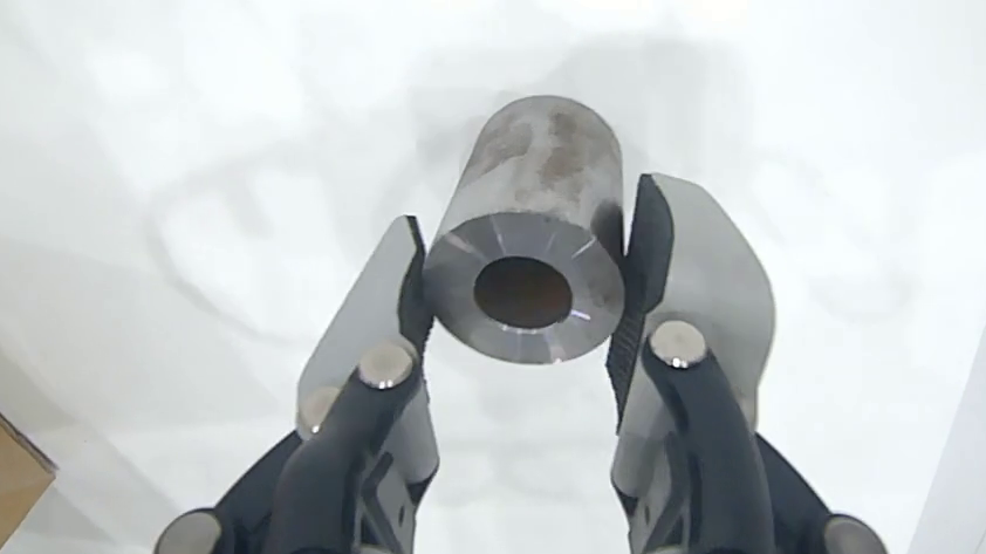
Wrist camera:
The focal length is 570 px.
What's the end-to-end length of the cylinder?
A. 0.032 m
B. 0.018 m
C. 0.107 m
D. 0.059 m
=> D
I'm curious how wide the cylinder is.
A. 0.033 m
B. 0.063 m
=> A
